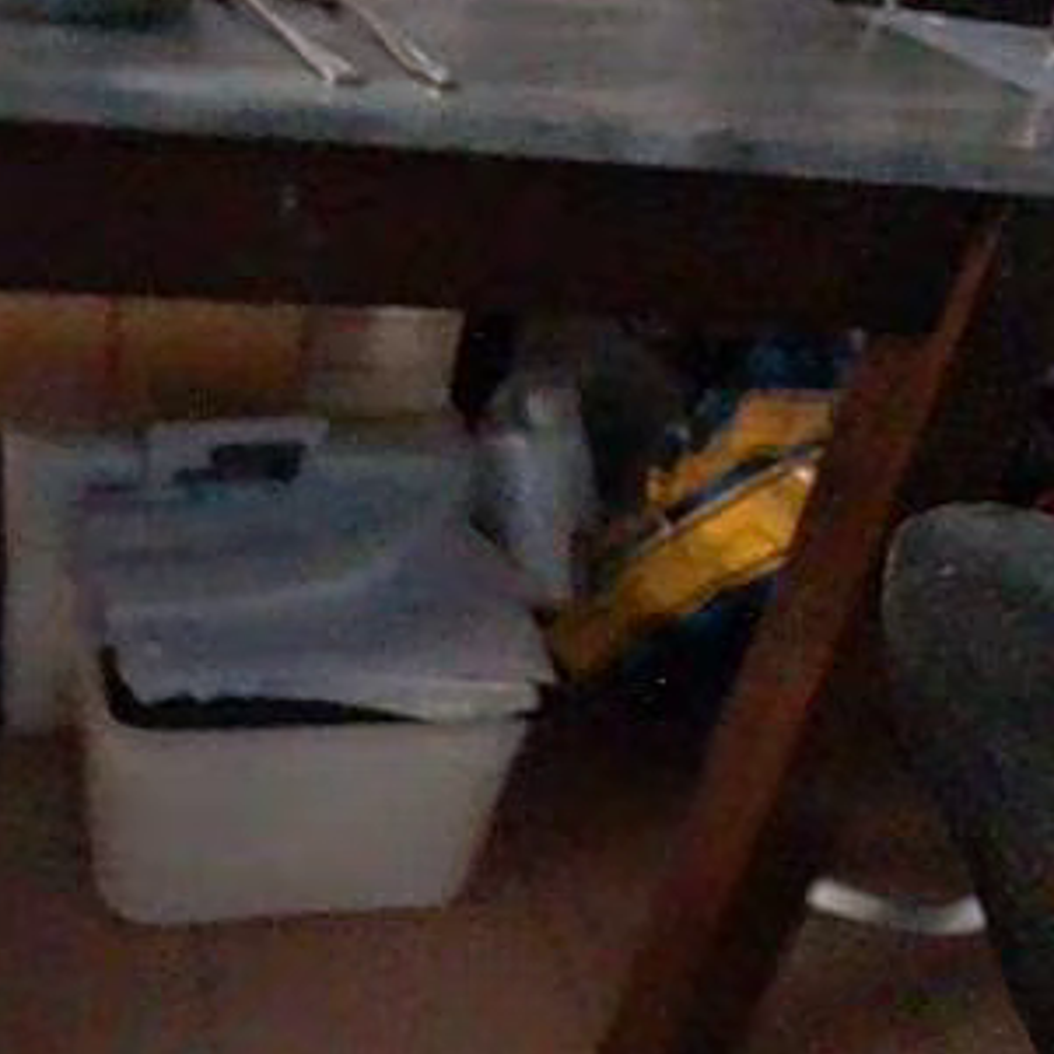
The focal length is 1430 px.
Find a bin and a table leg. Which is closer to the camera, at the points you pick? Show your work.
Bin: at (295, 744), depth ~ 101.8 cm
Table leg: at (807, 691), depth ~ 78.6 cm
Depths: 78.6 < 101.8
Answer: table leg
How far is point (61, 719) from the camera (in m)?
1.214
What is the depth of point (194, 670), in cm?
96.5
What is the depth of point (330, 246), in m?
0.571
